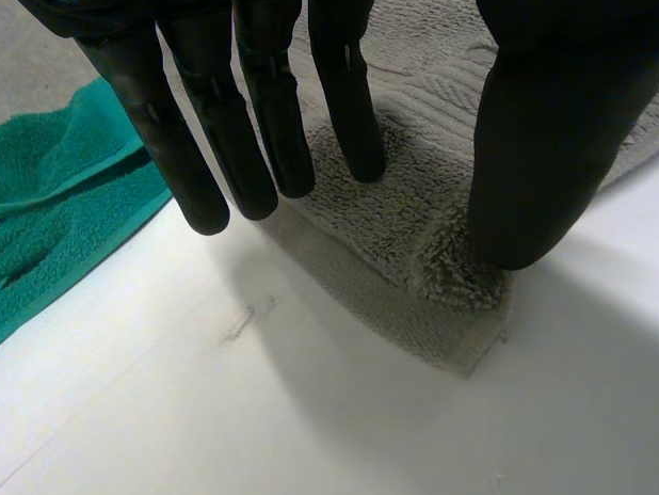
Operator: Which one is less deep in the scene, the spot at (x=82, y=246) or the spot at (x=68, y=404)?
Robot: The spot at (x=68, y=404).
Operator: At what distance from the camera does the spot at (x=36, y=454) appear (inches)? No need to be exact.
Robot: Roughly 7 inches.
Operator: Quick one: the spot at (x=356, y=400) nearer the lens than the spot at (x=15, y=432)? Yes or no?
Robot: Yes.
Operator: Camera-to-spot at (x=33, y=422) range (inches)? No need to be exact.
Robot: Roughly 7 inches.
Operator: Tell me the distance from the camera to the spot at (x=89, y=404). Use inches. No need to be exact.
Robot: Roughly 7 inches.
